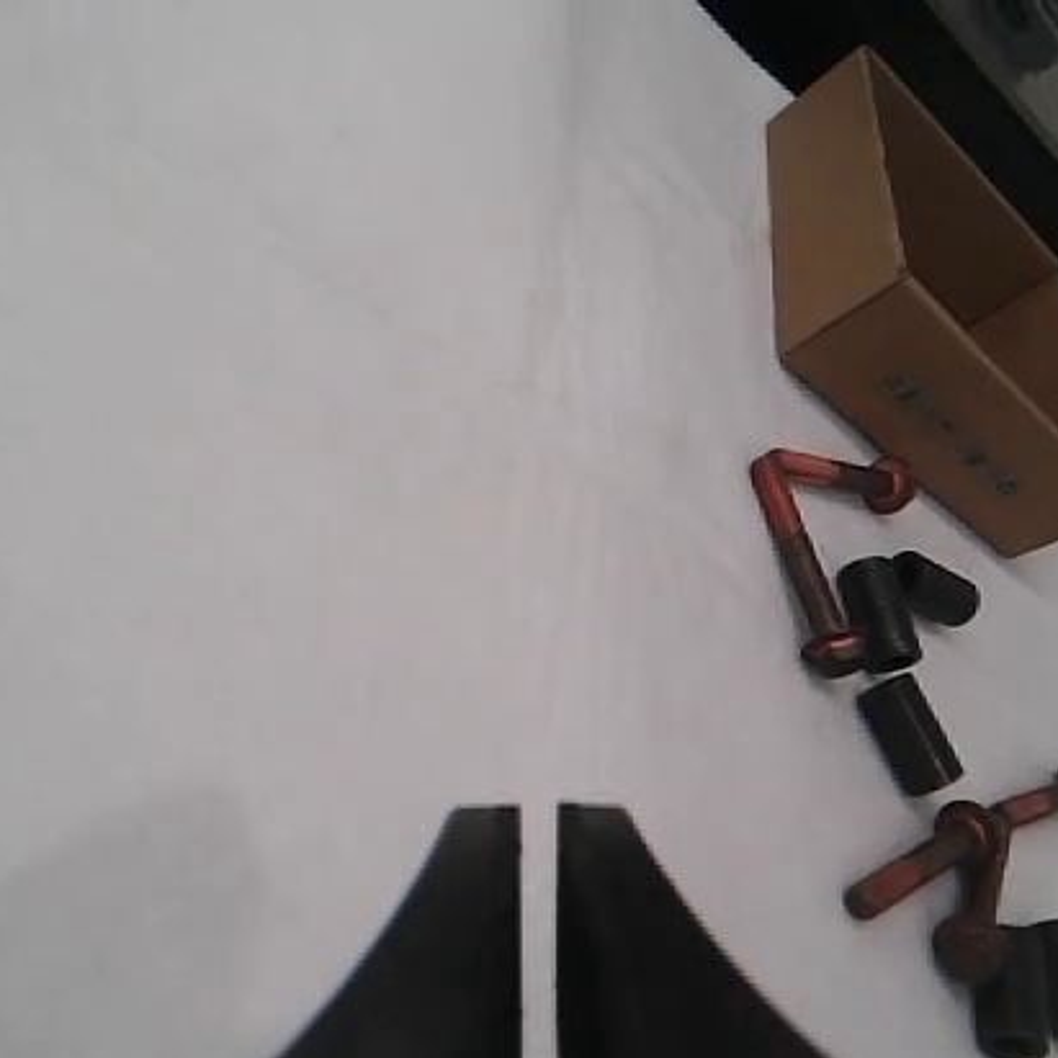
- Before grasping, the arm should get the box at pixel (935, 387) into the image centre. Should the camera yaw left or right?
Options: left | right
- right
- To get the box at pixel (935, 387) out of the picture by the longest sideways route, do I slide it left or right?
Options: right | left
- left
